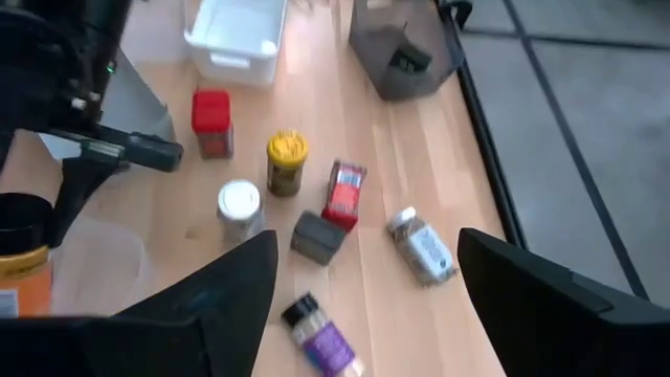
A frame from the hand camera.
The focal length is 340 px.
For the fingertips to be even with the jar at pixel (287, 146), the arm must advance 12.2 in.
The left/right displacement of the jar at pixel (287, 146) relative to the tool tip is 2.6 in to the left.
